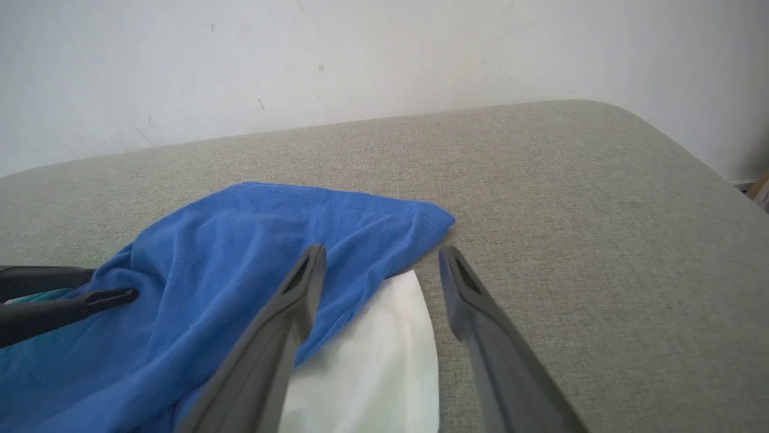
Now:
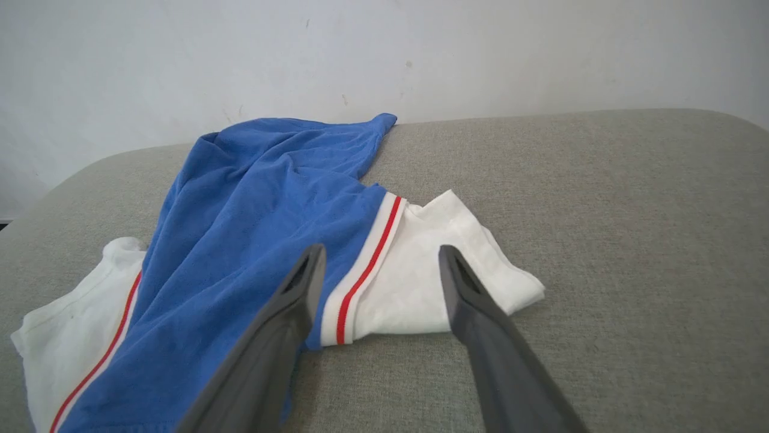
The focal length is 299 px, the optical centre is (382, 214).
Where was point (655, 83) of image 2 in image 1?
[544, 79]
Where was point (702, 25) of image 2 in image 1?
[578, 25]
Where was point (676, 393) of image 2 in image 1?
[536, 344]
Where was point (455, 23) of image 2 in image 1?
[360, 27]
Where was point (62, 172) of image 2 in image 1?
out of view
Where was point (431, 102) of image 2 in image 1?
[347, 104]
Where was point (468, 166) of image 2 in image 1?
[370, 160]
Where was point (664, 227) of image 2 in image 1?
[535, 201]
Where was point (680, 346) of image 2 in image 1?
[541, 302]
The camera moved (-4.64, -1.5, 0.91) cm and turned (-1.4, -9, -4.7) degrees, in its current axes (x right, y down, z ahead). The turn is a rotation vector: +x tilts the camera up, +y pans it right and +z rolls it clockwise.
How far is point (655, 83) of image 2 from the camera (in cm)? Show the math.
Match in image 1: (544, 79)
Lens distortion: too large to triangulate
Estimated depth ~ 43.5 cm
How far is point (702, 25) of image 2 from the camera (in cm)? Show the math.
Match in image 1: (578, 25)
Lens distortion: too large to triangulate
Estimated depth ~ 37.2 cm
